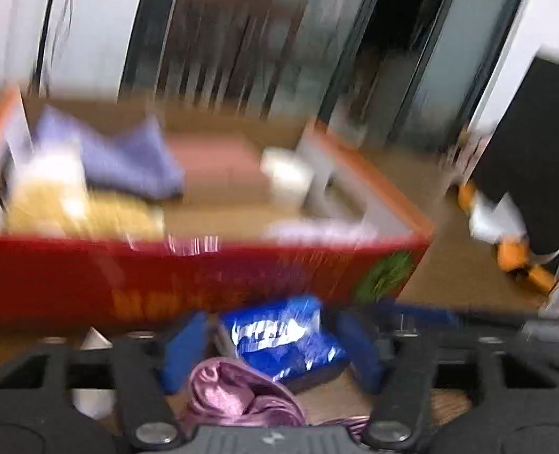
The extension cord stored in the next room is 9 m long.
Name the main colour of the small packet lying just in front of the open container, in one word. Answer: Blue
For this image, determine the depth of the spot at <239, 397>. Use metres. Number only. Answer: 0.15
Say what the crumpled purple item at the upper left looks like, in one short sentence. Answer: It looks like a piece of purple cloth.
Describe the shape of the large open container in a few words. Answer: Rectangular with raised sides
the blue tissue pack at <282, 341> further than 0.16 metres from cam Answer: Yes.
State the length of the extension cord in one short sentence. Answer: The extension cord is 9 m long.
